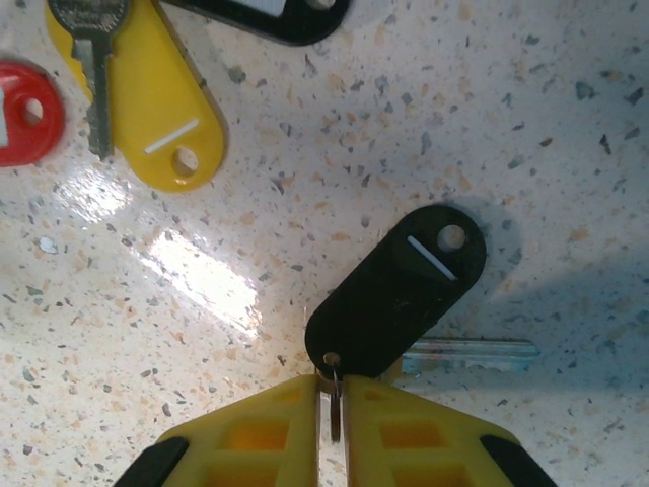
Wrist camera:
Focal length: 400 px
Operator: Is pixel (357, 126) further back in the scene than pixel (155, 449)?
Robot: Yes.
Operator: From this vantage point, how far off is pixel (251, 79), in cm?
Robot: The distance from the camera to pixel (251, 79) is 8.3 cm.
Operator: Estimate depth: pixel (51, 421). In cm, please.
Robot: The estimated depth of pixel (51, 421) from the camera is 11.0 cm.
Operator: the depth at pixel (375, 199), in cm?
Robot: Pixel (375, 199) appears at a camera distance of 8.7 cm.
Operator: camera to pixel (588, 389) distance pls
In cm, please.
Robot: Looking through the camera, pixel (588, 389) is about 9.5 cm away.
